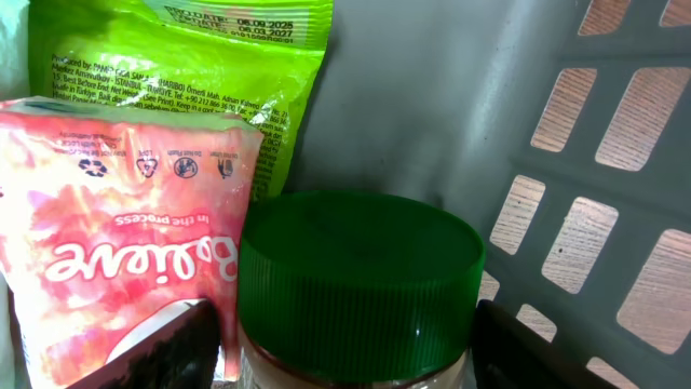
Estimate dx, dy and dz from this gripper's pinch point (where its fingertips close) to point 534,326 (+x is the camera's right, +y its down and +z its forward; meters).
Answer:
(0.056, 0.005, 0.007)

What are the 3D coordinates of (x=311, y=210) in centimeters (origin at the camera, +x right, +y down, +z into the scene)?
(-1.0, 0.4, 9.7)

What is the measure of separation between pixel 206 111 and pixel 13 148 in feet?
0.14

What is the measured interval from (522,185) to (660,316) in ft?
0.17

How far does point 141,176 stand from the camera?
0.07 m

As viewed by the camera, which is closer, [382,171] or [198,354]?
[198,354]

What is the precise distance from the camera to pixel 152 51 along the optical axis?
0.312 ft

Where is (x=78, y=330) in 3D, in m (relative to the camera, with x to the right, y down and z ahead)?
(-0.060, 0.030, 0.077)

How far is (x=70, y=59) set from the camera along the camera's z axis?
90mm

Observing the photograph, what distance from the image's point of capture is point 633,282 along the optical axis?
8.2 centimetres

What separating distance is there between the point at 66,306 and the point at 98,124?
40 millimetres

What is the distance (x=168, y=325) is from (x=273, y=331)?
2.5cm

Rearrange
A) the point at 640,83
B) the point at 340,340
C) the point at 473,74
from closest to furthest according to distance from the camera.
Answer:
the point at 340,340 → the point at 640,83 → the point at 473,74

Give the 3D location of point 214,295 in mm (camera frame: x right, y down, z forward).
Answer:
(-31, 24, 83)

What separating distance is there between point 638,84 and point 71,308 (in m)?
0.15

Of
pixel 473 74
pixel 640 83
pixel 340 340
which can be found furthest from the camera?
pixel 473 74

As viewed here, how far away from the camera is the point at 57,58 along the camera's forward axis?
89 mm

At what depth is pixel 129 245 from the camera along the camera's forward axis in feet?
0.25

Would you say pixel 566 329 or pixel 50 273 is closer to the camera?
pixel 50 273

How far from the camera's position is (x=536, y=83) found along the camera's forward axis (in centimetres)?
11.7

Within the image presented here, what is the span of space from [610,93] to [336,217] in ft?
0.27

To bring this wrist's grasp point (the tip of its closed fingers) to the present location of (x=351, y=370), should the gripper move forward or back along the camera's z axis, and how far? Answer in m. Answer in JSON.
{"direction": "back", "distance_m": 0.027}

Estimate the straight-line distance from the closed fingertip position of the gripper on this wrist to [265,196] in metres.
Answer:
0.04

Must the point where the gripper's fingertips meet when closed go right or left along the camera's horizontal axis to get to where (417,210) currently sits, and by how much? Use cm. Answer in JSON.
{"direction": "right", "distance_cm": 2.1}

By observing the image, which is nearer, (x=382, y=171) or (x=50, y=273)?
(x=50, y=273)

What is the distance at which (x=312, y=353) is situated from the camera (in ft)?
0.23

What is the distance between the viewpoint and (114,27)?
0.09 meters
